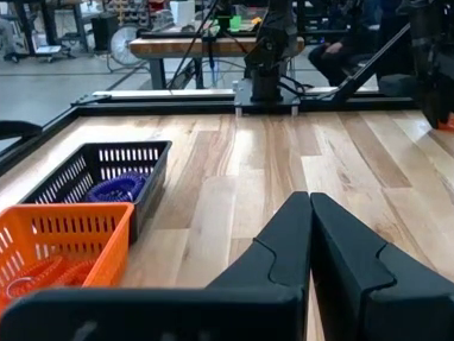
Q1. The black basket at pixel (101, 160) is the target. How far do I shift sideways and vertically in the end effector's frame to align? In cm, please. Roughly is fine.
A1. left 24 cm and down 13 cm

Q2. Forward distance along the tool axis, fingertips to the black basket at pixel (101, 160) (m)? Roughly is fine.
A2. 0.35 m

